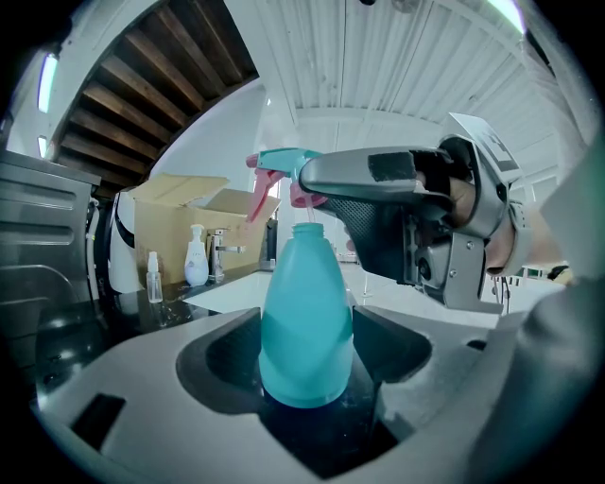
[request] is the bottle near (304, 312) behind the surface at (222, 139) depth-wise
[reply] No.
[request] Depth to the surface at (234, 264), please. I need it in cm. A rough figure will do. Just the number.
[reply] 64
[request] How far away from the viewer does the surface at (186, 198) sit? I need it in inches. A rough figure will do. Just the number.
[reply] 16
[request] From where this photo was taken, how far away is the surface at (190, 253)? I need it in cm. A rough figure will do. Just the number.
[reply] 33
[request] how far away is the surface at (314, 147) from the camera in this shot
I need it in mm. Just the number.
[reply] 2539
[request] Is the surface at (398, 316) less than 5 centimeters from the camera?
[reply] No.
